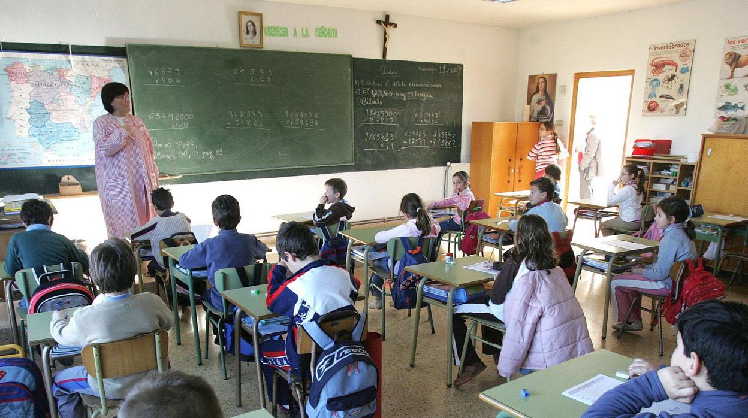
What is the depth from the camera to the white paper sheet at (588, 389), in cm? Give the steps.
Opposite edges: (561, 394), (623, 382)
Actual span across the view ≈ 21.0 cm
Span in pixels = √((623 - 561)² + (394 - 382)²) = 63 px
Focal length ≈ 490 px
Distance = focal length · actual span / span in pixels = 490 · 21.0 / 63 = 163.3 cm
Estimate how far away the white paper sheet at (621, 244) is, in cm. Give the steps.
Opposite edges: (601, 242), (647, 247)
Actual span across the view ≈ 36.9 cm
Span in pixels = √((647 - 601)² + (247 - 242)²) = 46 px
Distance = focal length · actual span / span in pixels = 490 · 36.9 / 46 = 393.1 cm
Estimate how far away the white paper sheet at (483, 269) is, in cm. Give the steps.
Opposite edges: (463, 266), (497, 275)
Actual span across the view ≈ 21.9 cm
Span in pixels = √((497 - 463)² + (275 - 266)²) = 35 px
Distance = focal length · actual span / span in pixels = 490 · 21.9 / 35 = 306.6 cm
